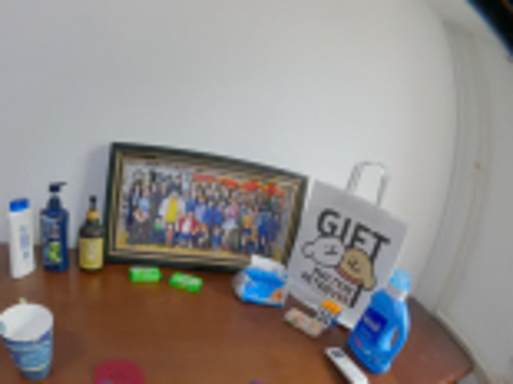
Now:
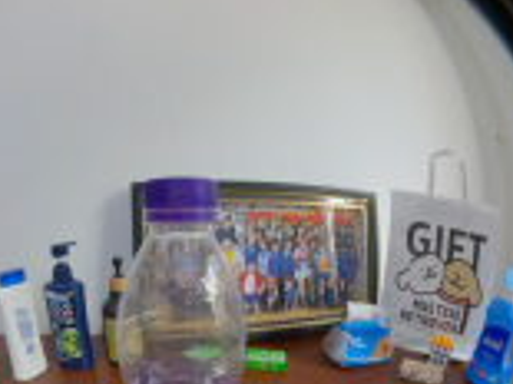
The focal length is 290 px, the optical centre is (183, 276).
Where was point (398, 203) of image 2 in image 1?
[318, 191]
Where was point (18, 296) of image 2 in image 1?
[22, 217]
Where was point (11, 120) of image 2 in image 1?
[24, 78]
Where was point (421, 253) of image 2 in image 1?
[327, 233]
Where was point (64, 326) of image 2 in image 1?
[51, 239]
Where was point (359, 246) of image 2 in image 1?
[283, 215]
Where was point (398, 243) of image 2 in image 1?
[310, 221]
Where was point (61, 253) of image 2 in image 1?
[55, 189]
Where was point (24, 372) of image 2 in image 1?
[19, 271]
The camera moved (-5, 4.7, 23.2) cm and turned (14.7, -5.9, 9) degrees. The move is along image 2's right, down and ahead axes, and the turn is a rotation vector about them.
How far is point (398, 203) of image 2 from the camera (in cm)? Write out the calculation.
In image 1: (318, 191)
Lens distortion: too large to triangulate
Estimated depth ≈ 48.7 cm
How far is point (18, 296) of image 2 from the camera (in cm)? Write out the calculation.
In image 1: (22, 217)
Lens distortion: too large to triangulate
Estimated depth ≈ 44.0 cm
